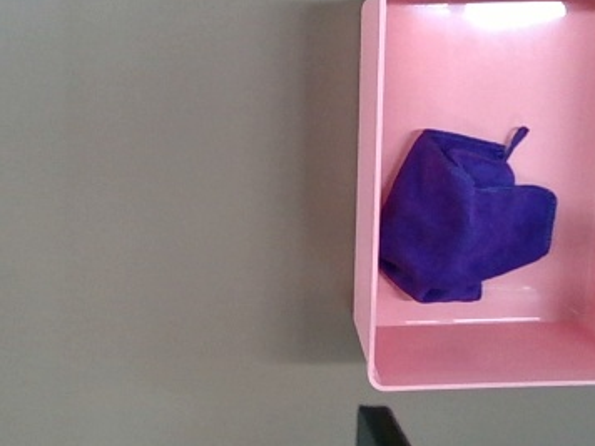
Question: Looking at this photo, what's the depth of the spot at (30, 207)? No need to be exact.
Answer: Approx. 22 inches

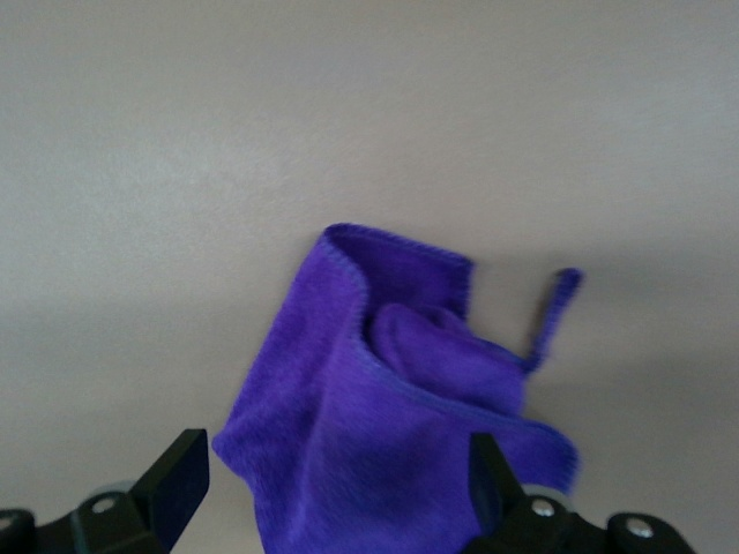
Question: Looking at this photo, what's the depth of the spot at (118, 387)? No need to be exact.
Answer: Approx. 9 inches

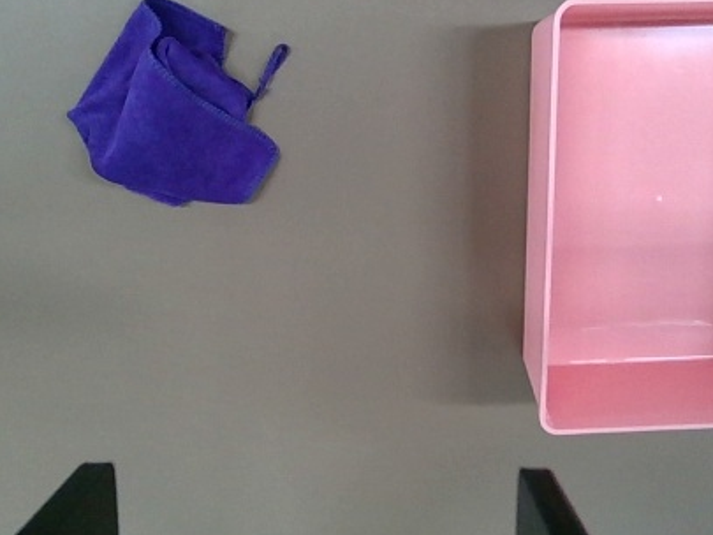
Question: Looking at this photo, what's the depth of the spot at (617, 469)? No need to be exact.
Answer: Approx. 26 inches

